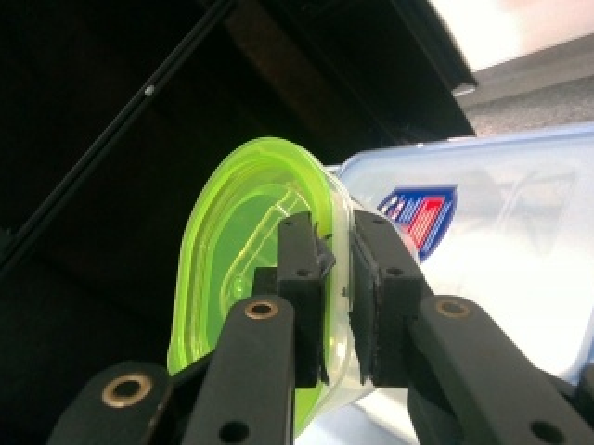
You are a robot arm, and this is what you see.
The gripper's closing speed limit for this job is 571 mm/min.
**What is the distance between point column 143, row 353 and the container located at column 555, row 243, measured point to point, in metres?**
1.254

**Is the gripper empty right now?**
No, the gripper is closed on an item.

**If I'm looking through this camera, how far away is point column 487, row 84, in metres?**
1.779

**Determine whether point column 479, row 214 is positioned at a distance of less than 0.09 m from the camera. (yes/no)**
No

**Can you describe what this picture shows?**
A black two-fingered gripper holds a clear plastic container with a bright green lid or rim, with a larger clear container on the right and a dark area on the left.

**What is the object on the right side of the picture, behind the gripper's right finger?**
It is a clear plastic container with a bluish rim and a red and blue sticker.

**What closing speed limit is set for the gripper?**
571 mm/min

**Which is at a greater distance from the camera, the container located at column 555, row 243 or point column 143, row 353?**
point column 143, row 353

